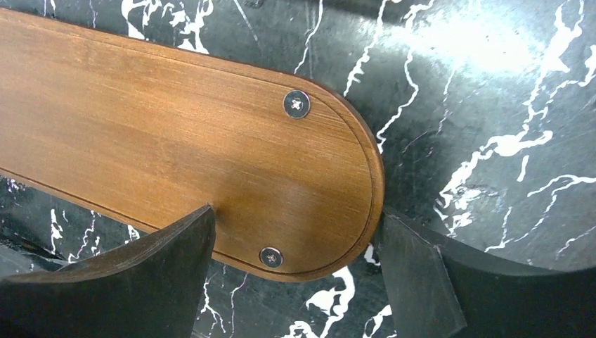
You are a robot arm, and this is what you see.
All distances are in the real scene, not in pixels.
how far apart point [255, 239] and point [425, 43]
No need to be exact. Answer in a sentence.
It's about 12 cm.
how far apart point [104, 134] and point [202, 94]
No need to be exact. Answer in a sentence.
It's about 7 cm.
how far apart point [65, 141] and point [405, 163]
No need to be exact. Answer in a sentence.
It's about 19 cm.
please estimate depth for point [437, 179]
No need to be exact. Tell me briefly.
Approximately 14 cm.
